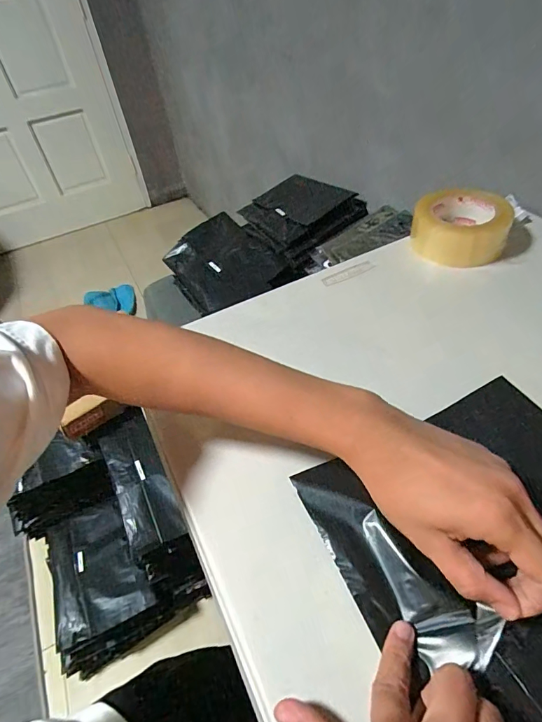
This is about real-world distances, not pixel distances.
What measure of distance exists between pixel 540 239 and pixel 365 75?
1.054 meters

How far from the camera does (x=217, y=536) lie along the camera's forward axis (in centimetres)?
32.8

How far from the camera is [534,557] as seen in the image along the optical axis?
23.2 centimetres

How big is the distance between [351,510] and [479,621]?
0.332 ft

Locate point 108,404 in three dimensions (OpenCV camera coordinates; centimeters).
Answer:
(-33.9, 9.1, 87.4)

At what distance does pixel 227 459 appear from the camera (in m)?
0.368

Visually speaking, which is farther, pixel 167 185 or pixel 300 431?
pixel 167 185

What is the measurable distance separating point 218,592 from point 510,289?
45.1cm

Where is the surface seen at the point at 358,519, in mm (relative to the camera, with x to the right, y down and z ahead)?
(65, 118, 314)

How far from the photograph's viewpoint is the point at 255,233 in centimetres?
100.8

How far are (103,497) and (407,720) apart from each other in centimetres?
93.4

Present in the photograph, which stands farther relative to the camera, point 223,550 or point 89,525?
point 89,525

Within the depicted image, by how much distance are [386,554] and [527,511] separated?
0.100 metres

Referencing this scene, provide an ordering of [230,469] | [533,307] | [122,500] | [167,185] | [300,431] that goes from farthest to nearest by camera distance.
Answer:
[167,185] → [122,500] → [533,307] → [230,469] → [300,431]

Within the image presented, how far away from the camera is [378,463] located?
26.7cm

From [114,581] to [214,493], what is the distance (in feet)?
2.268

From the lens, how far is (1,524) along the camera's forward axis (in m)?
1.062

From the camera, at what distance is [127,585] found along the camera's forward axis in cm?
86.7

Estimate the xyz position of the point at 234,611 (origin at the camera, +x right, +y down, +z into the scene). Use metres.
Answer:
(-0.026, 0.177, 0.297)

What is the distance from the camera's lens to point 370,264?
54.9cm

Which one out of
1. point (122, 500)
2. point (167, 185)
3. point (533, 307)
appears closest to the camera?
point (533, 307)

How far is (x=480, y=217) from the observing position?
56.8cm

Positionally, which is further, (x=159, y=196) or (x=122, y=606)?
(x=159, y=196)
